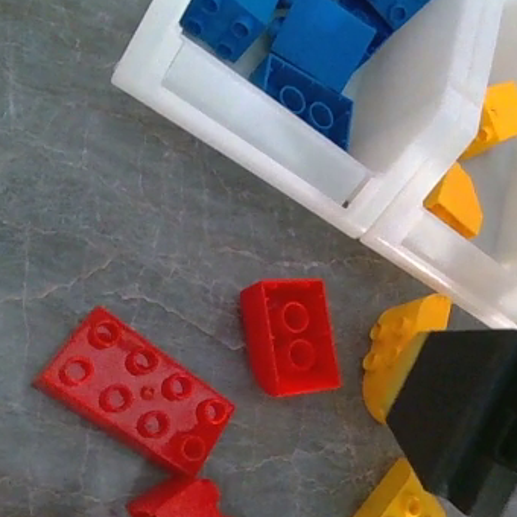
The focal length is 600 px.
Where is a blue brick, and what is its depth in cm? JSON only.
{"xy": [323, 107], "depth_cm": 27.9}
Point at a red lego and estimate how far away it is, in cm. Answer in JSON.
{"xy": [110, 373], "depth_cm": 20.7}
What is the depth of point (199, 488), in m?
0.203
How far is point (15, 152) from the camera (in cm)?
21.9
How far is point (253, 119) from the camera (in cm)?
23.5
